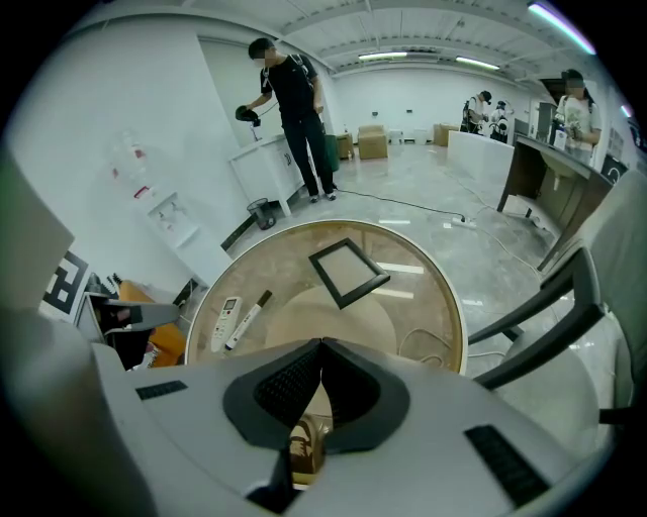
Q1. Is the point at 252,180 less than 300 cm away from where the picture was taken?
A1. Yes

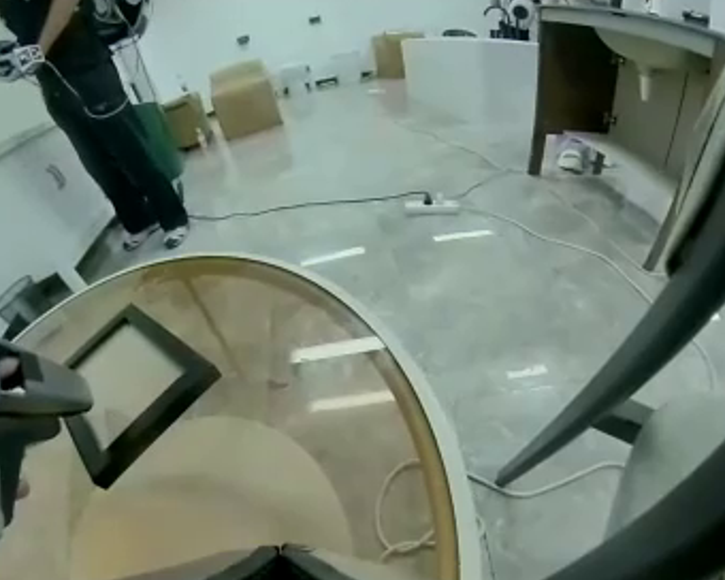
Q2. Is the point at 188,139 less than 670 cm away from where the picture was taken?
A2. Yes

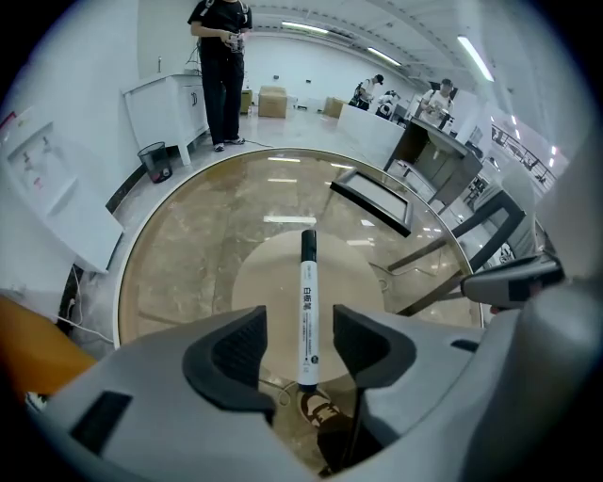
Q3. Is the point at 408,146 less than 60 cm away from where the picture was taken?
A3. No

